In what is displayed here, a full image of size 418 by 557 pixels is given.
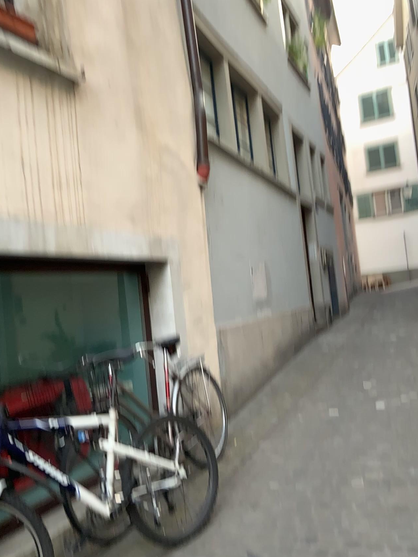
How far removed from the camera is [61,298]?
158 inches

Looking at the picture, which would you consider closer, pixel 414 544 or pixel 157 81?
pixel 414 544

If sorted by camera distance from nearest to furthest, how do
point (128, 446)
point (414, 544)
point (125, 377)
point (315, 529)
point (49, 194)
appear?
point (414, 544)
point (315, 529)
point (49, 194)
point (128, 446)
point (125, 377)

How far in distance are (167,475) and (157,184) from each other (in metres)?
2.12

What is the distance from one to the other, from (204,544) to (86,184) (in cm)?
211

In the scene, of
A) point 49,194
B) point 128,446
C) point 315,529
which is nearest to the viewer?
point 315,529

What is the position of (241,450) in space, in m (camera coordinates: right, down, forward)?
(0.24, 1.27, 3.93)

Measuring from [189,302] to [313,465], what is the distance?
1539 mm

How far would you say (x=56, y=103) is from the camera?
3067 mm

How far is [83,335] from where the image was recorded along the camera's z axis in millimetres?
4111

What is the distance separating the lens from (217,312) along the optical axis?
4.81 metres

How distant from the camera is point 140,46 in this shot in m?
3.98

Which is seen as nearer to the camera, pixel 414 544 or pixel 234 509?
pixel 414 544

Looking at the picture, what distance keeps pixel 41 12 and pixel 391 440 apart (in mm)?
3605

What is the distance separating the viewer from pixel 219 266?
497 centimetres

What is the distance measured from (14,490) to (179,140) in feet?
10.1

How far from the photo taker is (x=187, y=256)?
4327mm

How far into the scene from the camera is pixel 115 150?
352 centimetres

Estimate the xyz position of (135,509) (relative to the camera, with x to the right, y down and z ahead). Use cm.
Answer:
(-37, 117, 271)

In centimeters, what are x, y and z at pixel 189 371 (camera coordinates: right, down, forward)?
(-14, 70, 401)

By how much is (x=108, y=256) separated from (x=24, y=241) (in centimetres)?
69

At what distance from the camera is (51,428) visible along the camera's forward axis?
2.62 m

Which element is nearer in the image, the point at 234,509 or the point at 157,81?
the point at 234,509
